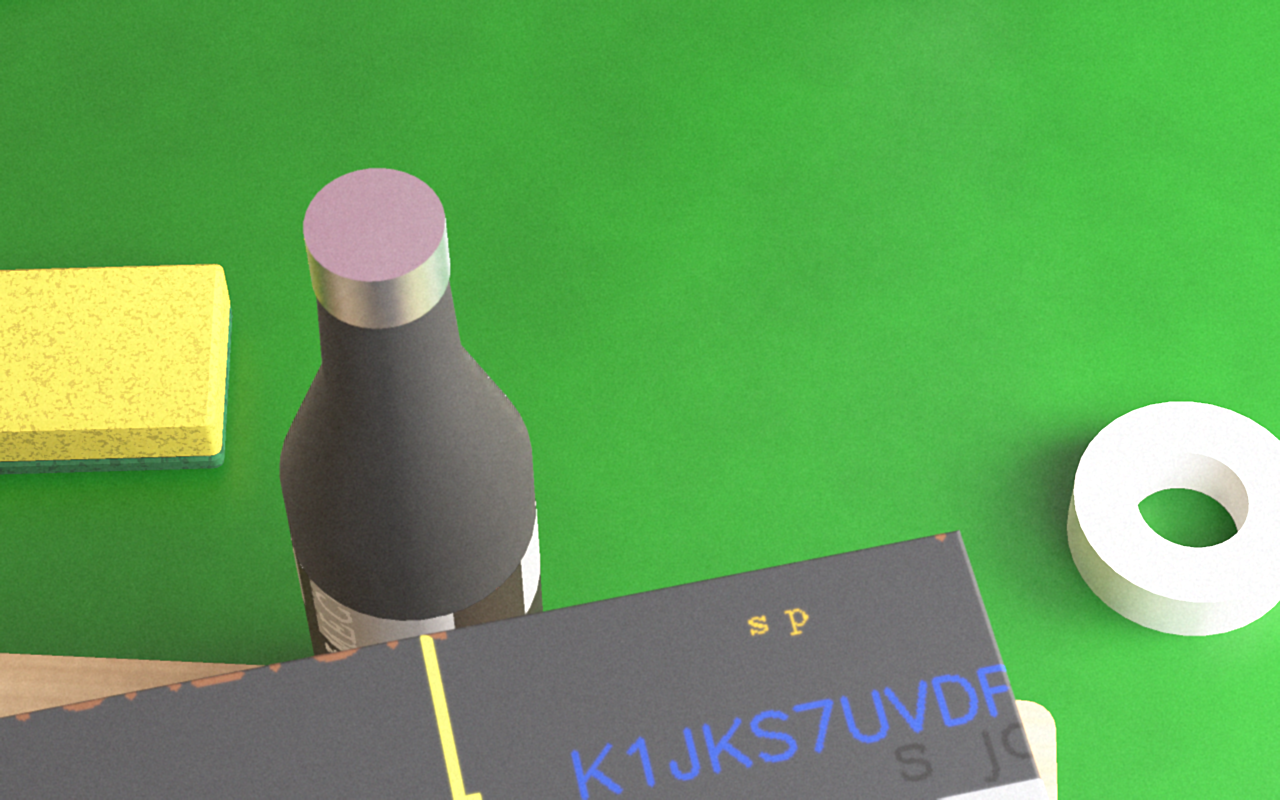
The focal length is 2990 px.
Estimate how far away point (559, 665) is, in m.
0.512
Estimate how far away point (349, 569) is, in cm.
69.7
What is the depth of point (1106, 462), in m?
0.850
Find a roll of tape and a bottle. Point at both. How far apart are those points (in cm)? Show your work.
Roll of tape: pixel (1158, 565), depth ≈ 83.1 cm
Bottle: pixel (401, 436), depth ≈ 66.9 cm
Offset in the image plane ≈ 20.1 cm
Depth offset = 83.1 - 66.9 = 16.2 cm
Straight-line distance = √(offset in the image plane² + depth offset²) = √(20.1² + 16.2²) = 25.8 cm
